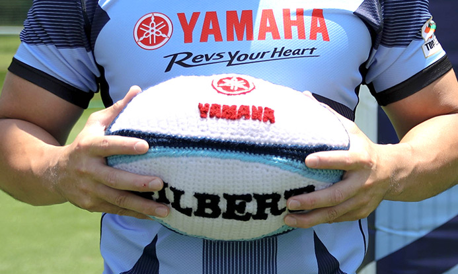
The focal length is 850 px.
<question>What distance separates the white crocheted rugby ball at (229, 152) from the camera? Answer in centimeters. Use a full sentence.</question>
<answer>The white crocheted rugby ball at (229, 152) is at a depth of 93.2 centimeters.</answer>
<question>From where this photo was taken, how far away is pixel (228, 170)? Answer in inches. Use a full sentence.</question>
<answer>Pixel (228, 170) appears at a camera distance of 36.7 inches.</answer>
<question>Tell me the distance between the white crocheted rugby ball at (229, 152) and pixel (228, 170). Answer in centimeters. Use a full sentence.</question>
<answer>Taking depth into account, the white crocheted rugby ball at (229, 152) and pixel (228, 170) are 2.0 centimeters apart.</answer>
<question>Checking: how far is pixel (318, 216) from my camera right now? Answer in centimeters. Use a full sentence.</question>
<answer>The z-distance from the camera to pixel (318, 216) is 97.6 centimeters.</answer>
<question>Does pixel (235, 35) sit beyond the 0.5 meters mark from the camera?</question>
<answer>yes</answer>
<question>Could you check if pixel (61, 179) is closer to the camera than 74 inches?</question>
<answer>yes</answer>
